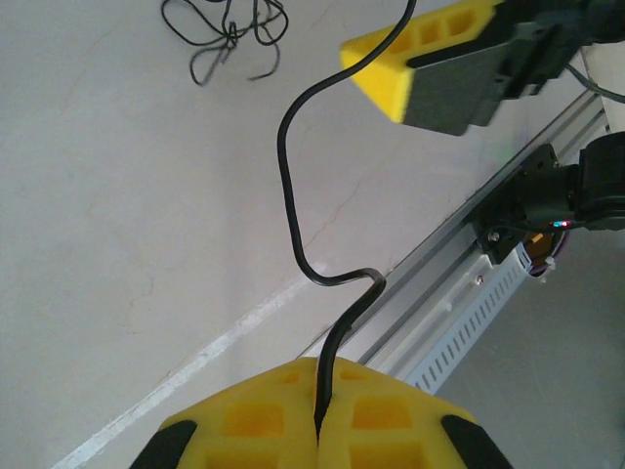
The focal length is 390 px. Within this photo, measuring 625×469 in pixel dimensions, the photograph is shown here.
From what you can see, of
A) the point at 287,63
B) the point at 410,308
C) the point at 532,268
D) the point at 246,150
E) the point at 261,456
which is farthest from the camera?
the point at 532,268

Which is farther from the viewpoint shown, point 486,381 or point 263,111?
point 486,381

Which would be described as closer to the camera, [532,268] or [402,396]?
[402,396]

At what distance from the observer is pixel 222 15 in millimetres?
276

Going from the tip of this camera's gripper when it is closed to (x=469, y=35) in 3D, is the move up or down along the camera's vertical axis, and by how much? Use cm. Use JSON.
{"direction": "up", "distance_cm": 11.0}

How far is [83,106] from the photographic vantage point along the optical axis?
0.226 metres

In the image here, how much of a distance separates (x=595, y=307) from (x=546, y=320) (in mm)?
139

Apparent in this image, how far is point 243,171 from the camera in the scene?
10.96 inches

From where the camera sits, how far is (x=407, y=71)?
0.149 meters

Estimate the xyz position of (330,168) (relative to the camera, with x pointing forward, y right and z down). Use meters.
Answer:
(0.320, 0.015, -0.054)

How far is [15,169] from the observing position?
0.678ft

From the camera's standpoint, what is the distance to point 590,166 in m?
0.369

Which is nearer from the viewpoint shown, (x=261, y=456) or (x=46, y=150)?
(x=261, y=456)

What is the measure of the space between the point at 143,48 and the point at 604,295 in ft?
2.252

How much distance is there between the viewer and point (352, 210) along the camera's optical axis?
0.330 meters

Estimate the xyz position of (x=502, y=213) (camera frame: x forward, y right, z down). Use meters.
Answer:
(0.427, 0.211, -0.023)

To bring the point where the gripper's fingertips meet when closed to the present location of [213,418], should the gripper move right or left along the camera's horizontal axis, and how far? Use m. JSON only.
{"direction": "left", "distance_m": 0.019}

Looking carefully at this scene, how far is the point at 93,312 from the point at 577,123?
0.666m

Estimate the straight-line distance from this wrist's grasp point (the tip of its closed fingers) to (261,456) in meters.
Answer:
0.035

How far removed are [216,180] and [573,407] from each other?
21.93 inches

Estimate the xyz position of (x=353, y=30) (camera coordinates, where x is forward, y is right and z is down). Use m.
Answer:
(0.341, 0.036, -0.182)

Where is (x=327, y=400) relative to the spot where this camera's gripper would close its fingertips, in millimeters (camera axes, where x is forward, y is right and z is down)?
(-23, 1, -4)

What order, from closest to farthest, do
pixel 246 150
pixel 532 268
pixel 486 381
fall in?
1. pixel 246 150
2. pixel 486 381
3. pixel 532 268

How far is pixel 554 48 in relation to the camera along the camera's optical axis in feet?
0.482

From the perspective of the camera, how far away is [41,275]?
0.210 m

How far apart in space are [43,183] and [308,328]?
200 millimetres

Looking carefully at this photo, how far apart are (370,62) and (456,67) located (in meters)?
0.035
